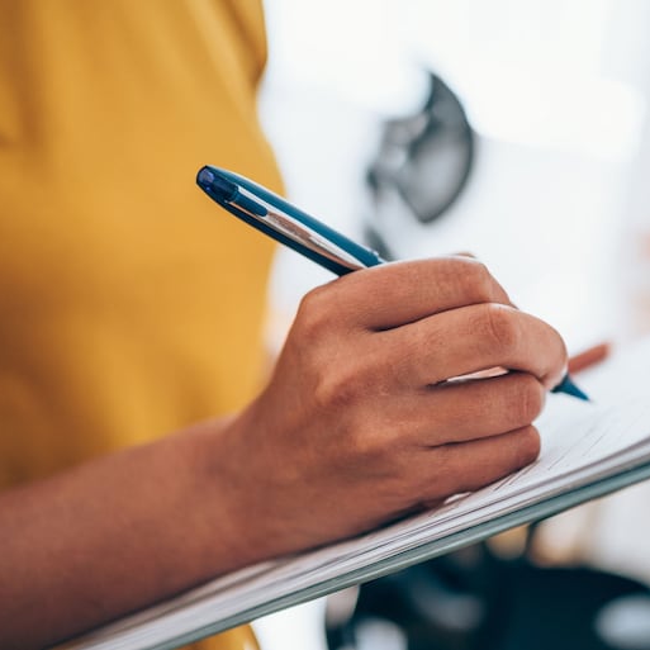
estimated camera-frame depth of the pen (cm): 30.5
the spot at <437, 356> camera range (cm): 29.0
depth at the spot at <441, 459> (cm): 30.6
